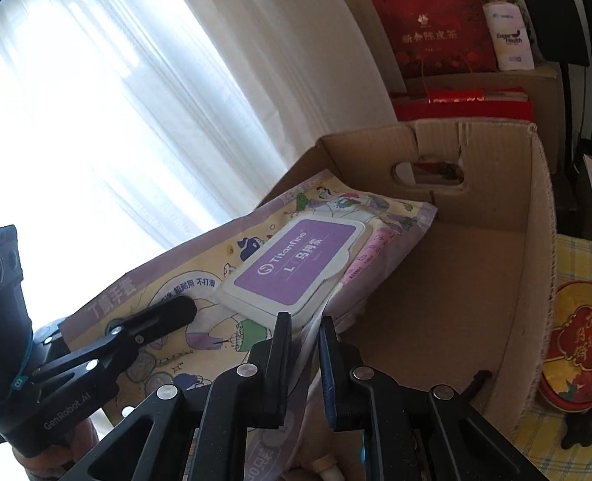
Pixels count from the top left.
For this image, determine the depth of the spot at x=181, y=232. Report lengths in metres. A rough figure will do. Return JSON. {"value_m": 0.34}
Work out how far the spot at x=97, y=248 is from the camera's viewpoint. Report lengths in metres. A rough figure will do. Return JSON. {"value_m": 0.28}
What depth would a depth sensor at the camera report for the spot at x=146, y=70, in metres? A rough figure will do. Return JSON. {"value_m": 0.21}
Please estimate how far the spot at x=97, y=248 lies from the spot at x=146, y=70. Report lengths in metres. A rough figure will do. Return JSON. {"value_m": 0.24}
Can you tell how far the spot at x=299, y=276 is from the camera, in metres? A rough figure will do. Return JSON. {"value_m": 0.15}
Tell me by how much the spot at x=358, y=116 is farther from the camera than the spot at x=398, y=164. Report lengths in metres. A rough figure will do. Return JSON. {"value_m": 0.08}
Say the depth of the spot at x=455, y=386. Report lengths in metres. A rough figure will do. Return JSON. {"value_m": 0.17}
